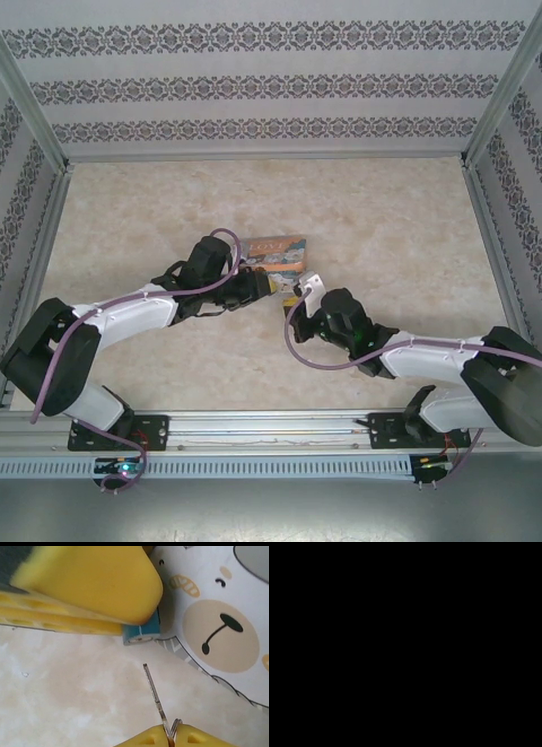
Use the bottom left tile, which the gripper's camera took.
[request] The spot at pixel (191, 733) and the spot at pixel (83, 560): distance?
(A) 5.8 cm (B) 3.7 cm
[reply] A
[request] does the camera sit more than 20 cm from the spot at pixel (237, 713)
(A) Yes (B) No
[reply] B
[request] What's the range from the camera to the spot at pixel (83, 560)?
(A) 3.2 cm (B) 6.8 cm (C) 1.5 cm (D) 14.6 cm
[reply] B
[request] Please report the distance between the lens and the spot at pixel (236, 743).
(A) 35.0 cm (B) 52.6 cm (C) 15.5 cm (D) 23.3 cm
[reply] C
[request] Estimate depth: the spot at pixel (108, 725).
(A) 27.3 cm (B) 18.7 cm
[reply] B
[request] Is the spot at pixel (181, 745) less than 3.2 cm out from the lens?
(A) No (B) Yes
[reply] A
